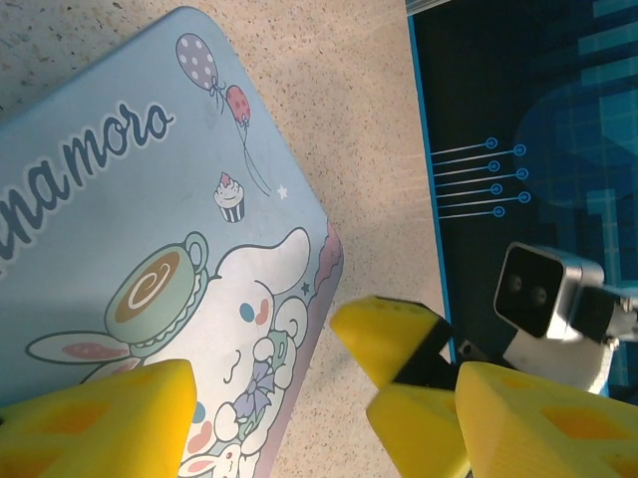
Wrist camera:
### If you measured from the camera, would the surface at column 570, row 38 or the surface at column 79, row 177 be closer?
The surface at column 79, row 177

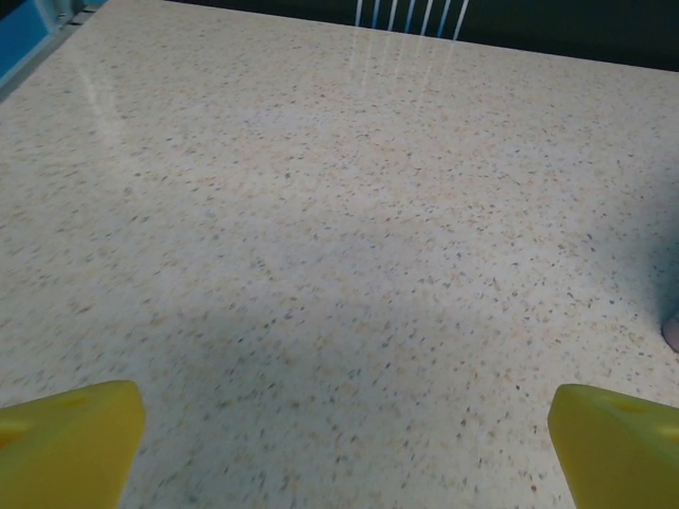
### If you measured from the camera, would the surface at column 336, row 353 or the surface at column 638, row 126 be closer?
The surface at column 336, row 353

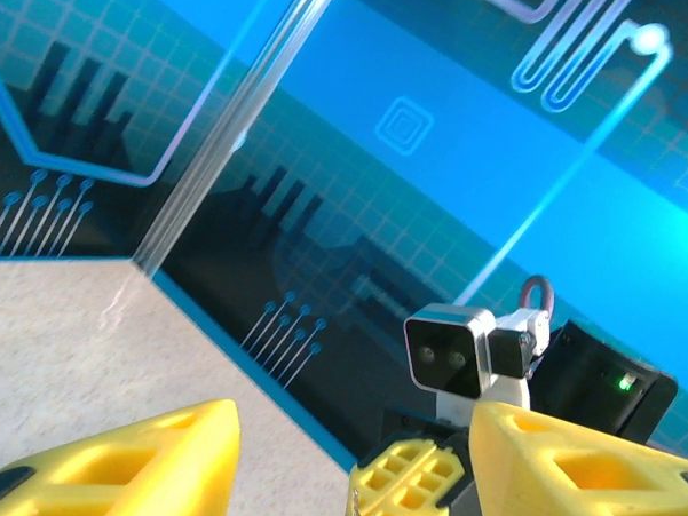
### If you measured from the camera, would the surface at column 123, row 473 or the surface at column 293, row 90 be closer?
The surface at column 123, row 473

